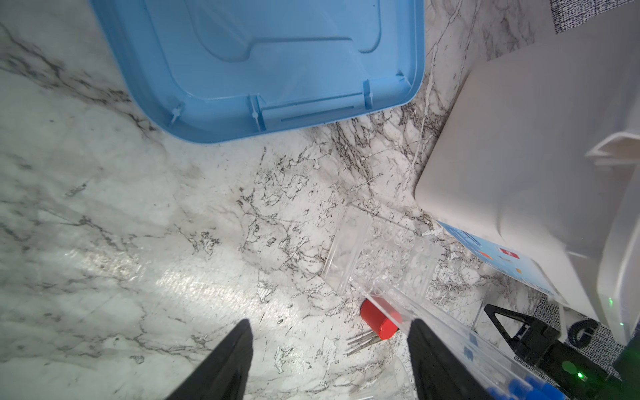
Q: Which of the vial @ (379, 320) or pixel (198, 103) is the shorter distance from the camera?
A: pixel (198, 103)
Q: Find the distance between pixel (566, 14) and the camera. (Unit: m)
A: 0.388
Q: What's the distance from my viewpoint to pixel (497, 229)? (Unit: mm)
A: 189
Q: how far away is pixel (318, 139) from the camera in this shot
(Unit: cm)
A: 20.3
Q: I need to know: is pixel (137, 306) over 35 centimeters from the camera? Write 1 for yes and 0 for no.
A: 0
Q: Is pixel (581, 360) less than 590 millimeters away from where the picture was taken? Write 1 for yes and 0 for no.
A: 1
